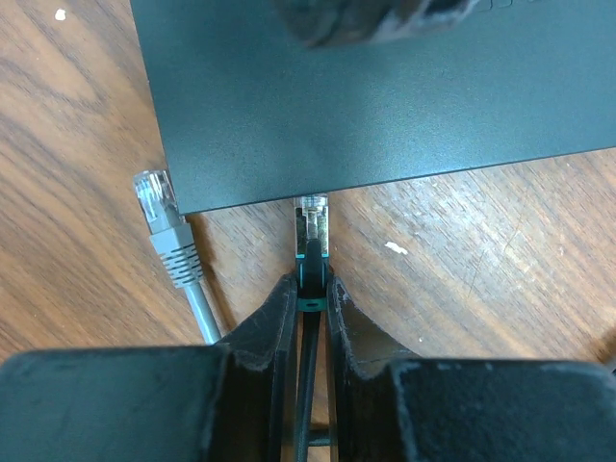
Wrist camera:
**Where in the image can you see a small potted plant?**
I can't see the small potted plant here.

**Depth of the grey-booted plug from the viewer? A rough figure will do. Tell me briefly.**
14 centimeters from the camera.

